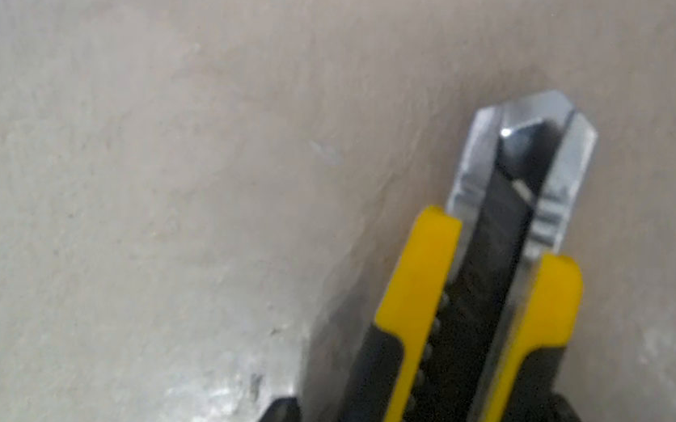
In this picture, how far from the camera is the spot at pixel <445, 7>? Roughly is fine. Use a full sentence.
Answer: Looking through the camera, the spot at pixel <445, 7> is about 9 centimetres away.
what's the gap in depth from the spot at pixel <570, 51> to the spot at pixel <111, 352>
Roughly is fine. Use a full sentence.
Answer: Along the optical axis, the spot at pixel <111, 352> lies beyond the spot at pixel <570, 51> by 3 centimetres.
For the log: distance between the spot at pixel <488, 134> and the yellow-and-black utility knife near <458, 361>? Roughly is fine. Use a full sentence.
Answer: A string stretched from the spot at pixel <488, 134> to the yellow-and-black utility knife near <458, 361> would measure 3 centimetres.
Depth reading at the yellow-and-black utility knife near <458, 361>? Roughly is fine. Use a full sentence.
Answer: The picture puts the yellow-and-black utility knife near <458, 361> at a depth of 9 centimetres.
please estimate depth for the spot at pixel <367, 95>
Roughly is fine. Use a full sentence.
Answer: Relative to the camera, the spot at pixel <367, 95> sits at a depth of 9 centimetres.
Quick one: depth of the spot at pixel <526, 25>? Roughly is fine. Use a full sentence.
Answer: Measured from the camera, the spot at pixel <526, 25> is 8 centimetres away.
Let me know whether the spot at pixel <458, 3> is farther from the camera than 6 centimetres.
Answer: Yes
